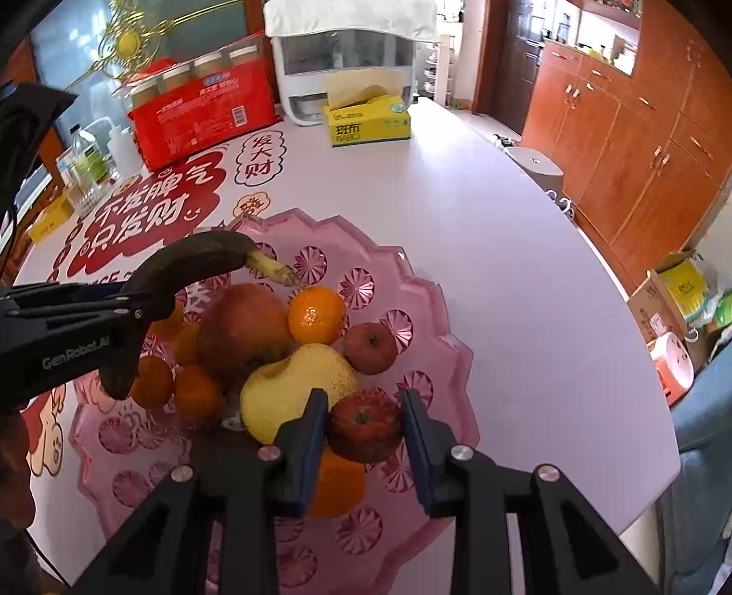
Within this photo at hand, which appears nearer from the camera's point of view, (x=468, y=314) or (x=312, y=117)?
(x=468, y=314)

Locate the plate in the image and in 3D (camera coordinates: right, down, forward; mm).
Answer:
(411, 278), at (28, -12, 180)

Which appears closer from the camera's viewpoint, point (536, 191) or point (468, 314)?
point (468, 314)

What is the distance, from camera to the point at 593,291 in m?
0.257

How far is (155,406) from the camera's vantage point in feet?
0.505

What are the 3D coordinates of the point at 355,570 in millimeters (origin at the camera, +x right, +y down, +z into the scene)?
(-4, 126, 92)

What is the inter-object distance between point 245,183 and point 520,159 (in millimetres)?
1204

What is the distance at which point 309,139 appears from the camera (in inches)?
17.78

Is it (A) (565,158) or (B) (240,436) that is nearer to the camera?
(B) (240,436)

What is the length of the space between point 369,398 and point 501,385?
0.145 meters

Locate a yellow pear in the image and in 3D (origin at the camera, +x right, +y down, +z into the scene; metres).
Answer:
(291,384), at (-0.038, 0.044, 0.142)

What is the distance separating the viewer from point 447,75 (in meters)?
2.341

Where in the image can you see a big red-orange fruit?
(243, 326)

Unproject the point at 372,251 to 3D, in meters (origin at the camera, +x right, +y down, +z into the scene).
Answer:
(0.004, -0.031, 0.197)

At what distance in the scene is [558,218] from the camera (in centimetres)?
32.8

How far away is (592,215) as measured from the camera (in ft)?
4.335

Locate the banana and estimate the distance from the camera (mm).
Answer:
(185, 268), 153 mm

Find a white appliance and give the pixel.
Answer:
(344,57)

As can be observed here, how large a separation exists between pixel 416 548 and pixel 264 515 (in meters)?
0.084

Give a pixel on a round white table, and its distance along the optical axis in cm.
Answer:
(483, 230), 30.7 cm

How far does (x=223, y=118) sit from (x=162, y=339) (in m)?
0.466

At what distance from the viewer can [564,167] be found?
142.7 centimetres

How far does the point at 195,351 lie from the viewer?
181 millimetres
